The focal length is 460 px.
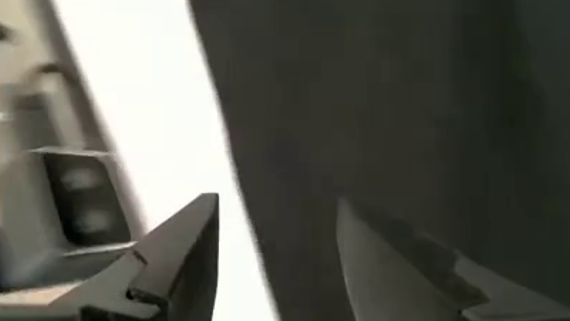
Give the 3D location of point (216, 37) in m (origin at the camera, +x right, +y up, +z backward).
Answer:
(-0.031, 0.055, -0.201)

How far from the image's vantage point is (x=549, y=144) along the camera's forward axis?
0.511 feet

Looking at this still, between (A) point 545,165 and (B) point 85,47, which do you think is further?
(B) point 85,47

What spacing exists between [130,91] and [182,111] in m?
0.033

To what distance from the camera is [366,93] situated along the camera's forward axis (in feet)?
0.579

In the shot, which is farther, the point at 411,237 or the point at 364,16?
the point at 364,16

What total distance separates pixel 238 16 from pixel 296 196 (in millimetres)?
83

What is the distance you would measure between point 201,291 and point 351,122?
0.365 ft

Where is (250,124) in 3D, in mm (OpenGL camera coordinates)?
(-15, 15, -191)

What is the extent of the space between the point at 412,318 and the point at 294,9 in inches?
5.75

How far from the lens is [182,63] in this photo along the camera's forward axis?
0.207 meters

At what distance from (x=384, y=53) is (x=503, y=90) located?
0.042m

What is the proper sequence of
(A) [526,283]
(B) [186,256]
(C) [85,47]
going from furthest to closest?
(C) [85,47] > (A) [526,283] > (B) [186,256]

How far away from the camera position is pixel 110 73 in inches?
8.65

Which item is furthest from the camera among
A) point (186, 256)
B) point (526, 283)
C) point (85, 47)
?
point (85, 47)

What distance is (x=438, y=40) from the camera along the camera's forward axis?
0.170 metres

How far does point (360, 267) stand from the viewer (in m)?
0.092

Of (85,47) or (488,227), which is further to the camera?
(85,47)

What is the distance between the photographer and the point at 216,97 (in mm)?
198

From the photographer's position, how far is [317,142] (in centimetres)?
18.1

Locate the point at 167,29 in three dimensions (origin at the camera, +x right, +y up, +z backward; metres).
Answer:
(-0.057, 0.063, -0.212)

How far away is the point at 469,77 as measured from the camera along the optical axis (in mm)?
165

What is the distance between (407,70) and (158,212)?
0.119 meters
